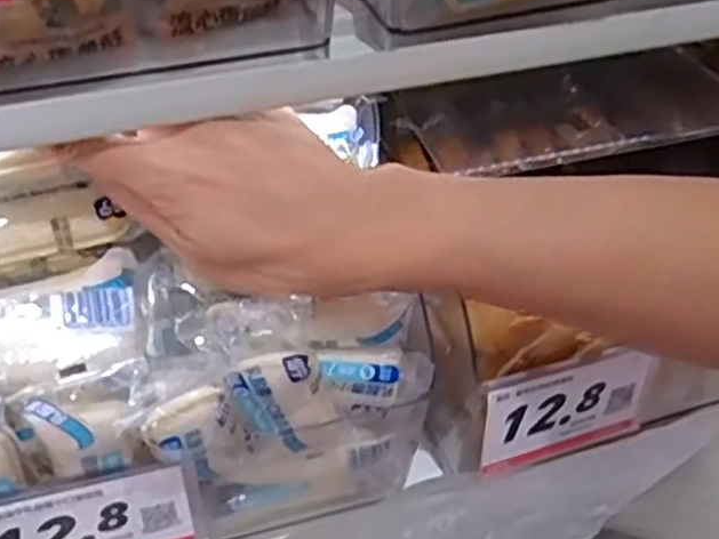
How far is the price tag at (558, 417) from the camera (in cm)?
43.4
